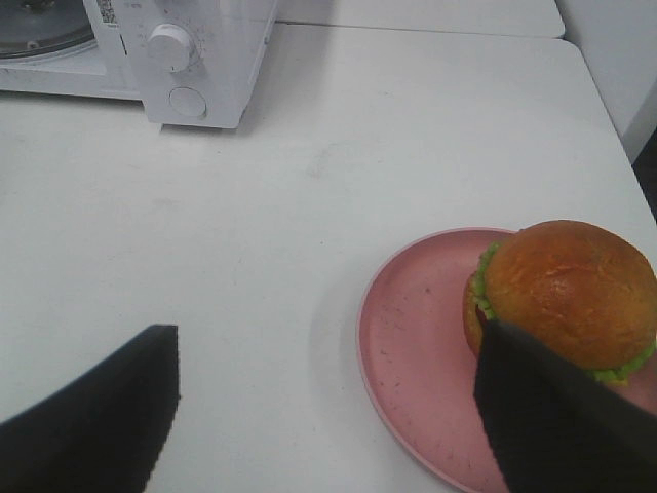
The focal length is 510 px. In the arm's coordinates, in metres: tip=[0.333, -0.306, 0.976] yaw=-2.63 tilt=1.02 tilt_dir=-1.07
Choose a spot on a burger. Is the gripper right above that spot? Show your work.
Burger: at (570, 293)
Going straight down, the gripper lands: below the image
Offset right in the image ≈ 0.145 m
Offset up in the image ≈ 0.099 m
Image right, in the arm's axes = (cos(yaw), sin(yaw)) = (cos(-2.63), sin(-2.63)) = (-0.872, -0.490)
Image up, in the arm's axes = (-sin(yaw), cos(yaw)) = (0.490, -0.872)
Move = offset right * image right + offset up * image up = 0.145 * (-0.872, -0.490) + 0.099 * (0.490, -0.872) = (-0.078, -0.157) m
Goal = tip + move = (0.333, -0.306) + (-0.078, -0.157) = (0.255, -0.463) m
Length of the move = sqrt((-0.078)^2 + (-0.157)^2) = 0.175 m
Lined up (within 0.02 m)? 0.175 >= 0.02, so no
